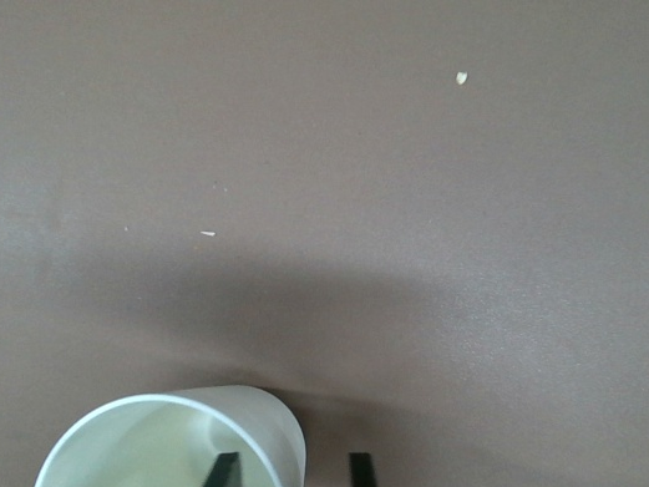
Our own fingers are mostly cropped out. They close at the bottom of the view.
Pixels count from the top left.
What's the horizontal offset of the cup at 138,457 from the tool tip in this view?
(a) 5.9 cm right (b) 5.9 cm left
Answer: (b) 5.9 cm left
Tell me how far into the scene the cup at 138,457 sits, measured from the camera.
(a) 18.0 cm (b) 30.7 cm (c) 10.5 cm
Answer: (a) 18.0 cm
